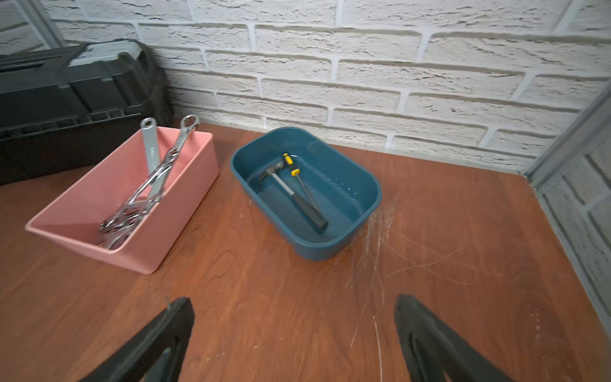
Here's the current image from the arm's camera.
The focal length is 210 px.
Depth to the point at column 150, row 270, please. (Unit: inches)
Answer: about 12.3 inches
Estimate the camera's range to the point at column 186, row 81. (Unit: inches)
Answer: about 22.0 inches
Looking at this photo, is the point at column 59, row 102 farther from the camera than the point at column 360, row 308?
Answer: yep
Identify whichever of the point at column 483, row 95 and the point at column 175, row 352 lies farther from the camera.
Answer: the point at column 483, row 95
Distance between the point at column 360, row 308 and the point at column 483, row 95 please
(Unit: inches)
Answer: about 16.3 inches
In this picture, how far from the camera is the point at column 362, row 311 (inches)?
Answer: about 11.0 inches
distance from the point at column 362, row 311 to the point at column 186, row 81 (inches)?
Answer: about 24.4 inches
